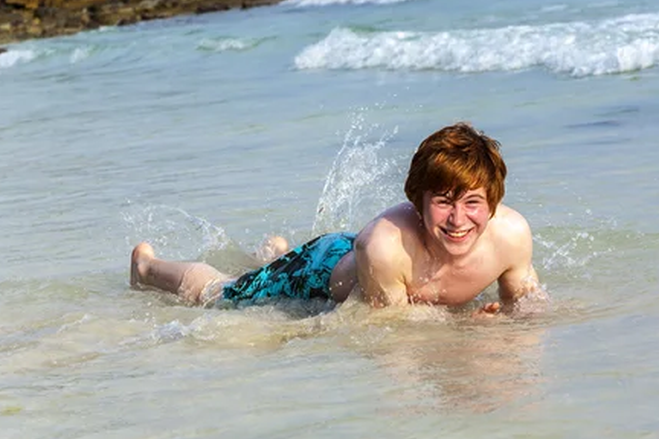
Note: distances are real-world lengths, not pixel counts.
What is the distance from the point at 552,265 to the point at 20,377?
2814 millimetres

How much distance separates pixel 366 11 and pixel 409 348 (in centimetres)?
2712

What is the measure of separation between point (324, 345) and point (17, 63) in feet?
82.5

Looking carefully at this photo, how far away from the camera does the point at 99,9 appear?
43.9 meters

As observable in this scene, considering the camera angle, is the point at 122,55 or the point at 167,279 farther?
the point at 122,55

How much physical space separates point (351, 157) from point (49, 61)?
776 inches

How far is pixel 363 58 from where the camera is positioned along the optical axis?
61.1 ft

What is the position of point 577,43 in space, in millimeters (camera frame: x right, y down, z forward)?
(3005, -2136, 15376)

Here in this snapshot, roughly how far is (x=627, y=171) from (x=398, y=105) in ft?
17.5

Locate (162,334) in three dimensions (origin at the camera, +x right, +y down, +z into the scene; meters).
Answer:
(-0.74, 0.51, 5.63)

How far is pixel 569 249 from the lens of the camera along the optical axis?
6.74 m

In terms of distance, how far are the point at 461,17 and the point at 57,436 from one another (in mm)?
20795

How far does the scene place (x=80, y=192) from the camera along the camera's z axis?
400 inches

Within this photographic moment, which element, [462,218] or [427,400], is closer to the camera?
[427,400]

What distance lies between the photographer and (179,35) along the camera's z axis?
98.5ft

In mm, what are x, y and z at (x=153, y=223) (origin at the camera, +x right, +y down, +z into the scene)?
(-1206, 27, 8716)

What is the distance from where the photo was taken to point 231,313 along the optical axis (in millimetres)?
5966

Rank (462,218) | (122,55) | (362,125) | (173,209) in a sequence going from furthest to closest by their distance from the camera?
(122,55) > (362,125) > (173,209) > (462,218)

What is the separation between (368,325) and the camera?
17.7 ft

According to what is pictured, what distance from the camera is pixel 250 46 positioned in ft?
76.0

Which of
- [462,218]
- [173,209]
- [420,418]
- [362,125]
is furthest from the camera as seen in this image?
[362,125]

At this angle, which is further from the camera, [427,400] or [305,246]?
[305,246]

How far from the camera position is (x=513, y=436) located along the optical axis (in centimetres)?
376
